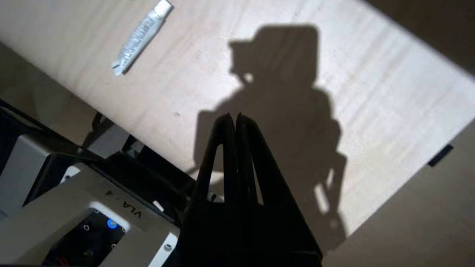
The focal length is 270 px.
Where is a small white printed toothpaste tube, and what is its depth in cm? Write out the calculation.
Pixel: (146, 30)
Endpoints: (113, 72), (168, 2)
Size in the image = sqrt((168 - 113)**2 + (72 - 2)**2) = 89 px
True size ~ 7.7 cm
Distance = focal length * true size / size in the image = 270 * 7.7 / 89 = 23.4 cm
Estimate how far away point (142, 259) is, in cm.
31.9
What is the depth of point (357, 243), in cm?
106.0
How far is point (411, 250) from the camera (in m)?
1.015
